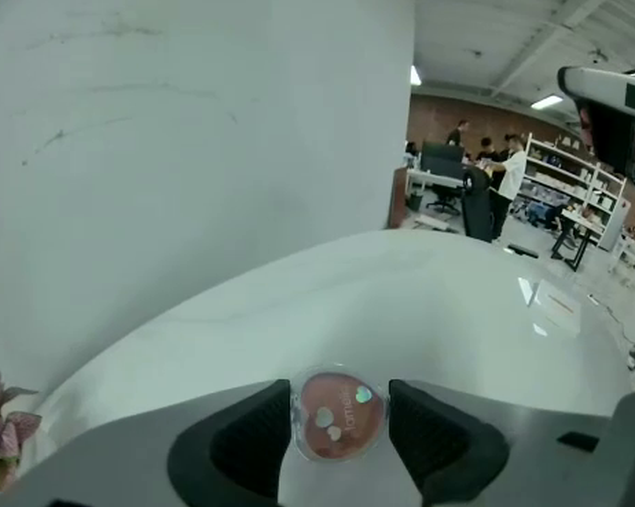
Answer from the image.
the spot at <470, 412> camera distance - 44 mm
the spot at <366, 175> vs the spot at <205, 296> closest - the spot at <205, 296>
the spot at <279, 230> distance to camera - 382 mm
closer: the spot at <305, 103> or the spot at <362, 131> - the spot at <305, 103>
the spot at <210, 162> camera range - 237 mm
